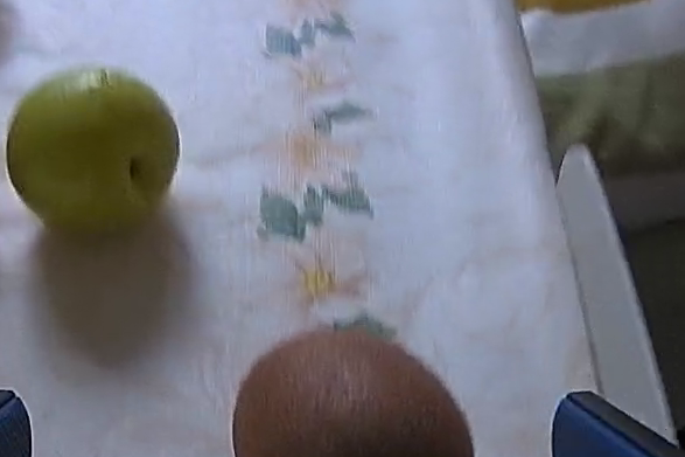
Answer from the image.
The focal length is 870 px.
To set a sponge in the opposite half of the image from the green apple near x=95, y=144, should the robot put it in the right or left half?
Answer: right
In the camera image, which way does the gripper travel when it goes straight from the green apple over to the brown kiwi: right or left?
Answer: right
Tearing strips off a print of this image starting at its bottom, which of the brown kiwi or the green apple is torn away first?
Answer: the brown kiwi
When a scanner sweeps this picture from top to bottom, does it reach the green apple earlier than the brown kiwi?
Answer: yes
